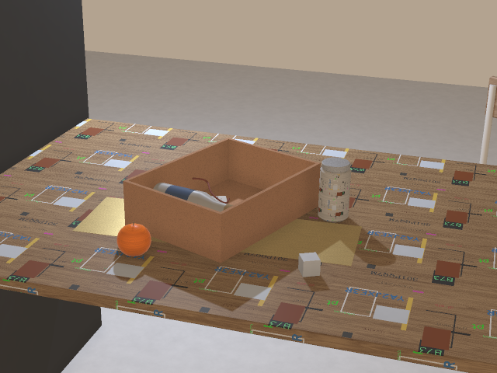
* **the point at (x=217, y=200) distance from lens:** 6.8 feet
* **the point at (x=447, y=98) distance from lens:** 19.4 feet
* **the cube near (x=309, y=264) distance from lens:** 5.9 feet
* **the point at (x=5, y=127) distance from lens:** 7.6 feet
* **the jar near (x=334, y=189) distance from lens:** 6.6 feet
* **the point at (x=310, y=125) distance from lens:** 17.4 feet
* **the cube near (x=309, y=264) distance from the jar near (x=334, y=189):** 0.9 feet
